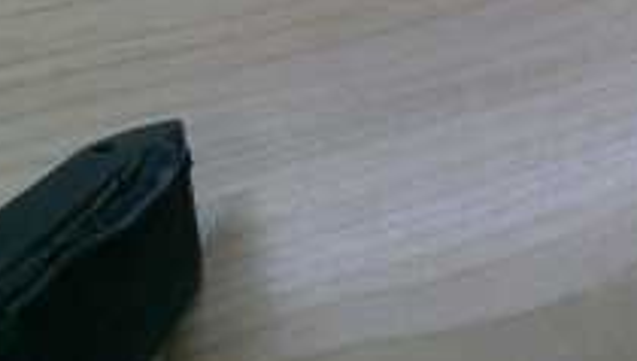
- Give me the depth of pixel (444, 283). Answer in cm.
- Around 10.7 centimeters.
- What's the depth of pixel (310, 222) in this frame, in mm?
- Around 116 millimeters.
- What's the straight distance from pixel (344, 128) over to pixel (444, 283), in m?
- Around 0.034 meters.
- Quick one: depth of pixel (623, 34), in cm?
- Around 11.6 centimeters.
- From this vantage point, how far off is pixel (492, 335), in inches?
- Around 4.1 inches.
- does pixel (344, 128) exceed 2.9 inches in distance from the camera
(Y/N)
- Y.
